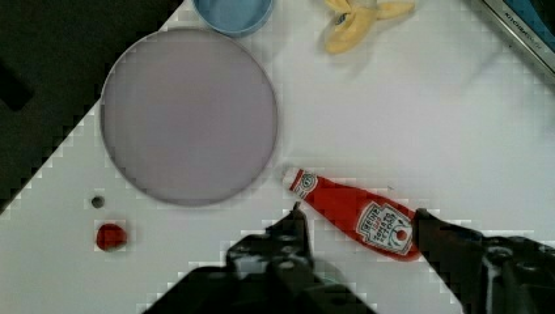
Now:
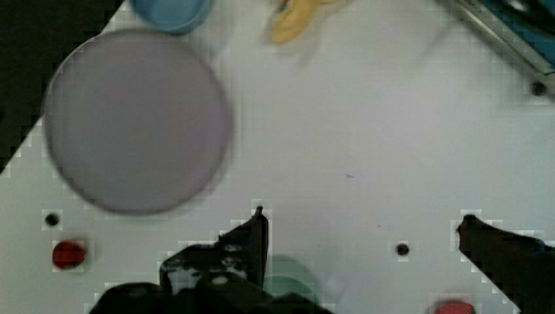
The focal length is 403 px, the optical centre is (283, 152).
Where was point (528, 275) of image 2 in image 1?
on the gripper
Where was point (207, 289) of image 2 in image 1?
on the gripper
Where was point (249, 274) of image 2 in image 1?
on the gripper
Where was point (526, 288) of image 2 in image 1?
on the gripper
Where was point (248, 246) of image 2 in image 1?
on the gripper
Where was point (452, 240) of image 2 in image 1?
hidden
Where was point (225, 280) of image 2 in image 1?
on the gripper
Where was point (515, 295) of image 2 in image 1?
on the gripper
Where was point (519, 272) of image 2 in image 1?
on the gripper
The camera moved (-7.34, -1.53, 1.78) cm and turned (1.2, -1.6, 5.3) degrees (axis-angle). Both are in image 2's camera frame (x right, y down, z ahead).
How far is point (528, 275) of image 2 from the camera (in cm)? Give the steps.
Match in image 1: it moves with the camera, so can't triangulate
Depth ≈ 12.5 cm
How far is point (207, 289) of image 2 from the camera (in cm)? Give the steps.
Match in image 1: it moves with the camera, so can't triangulate
Depth ≈ 9.7 cm
